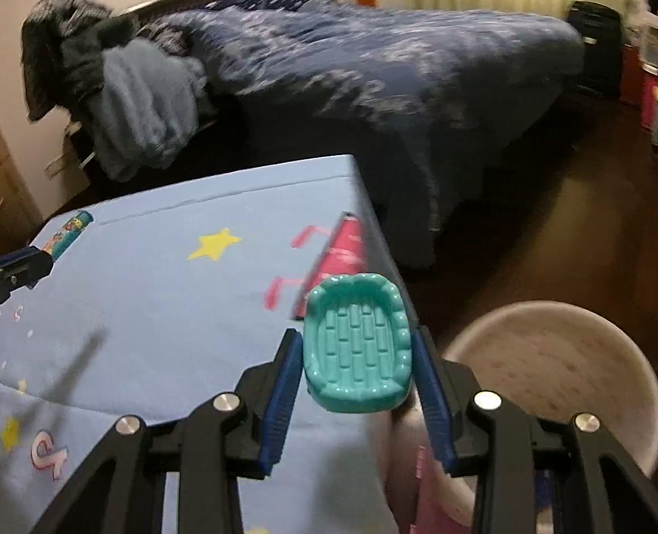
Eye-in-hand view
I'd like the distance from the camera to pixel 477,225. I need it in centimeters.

98.6 cm

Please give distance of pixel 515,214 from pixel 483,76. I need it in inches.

21.5 in

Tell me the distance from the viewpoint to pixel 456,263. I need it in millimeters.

891 mm

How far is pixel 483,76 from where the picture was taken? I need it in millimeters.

599 mm

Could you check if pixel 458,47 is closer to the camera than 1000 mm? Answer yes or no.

yes

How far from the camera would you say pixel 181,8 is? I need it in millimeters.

1632 mm

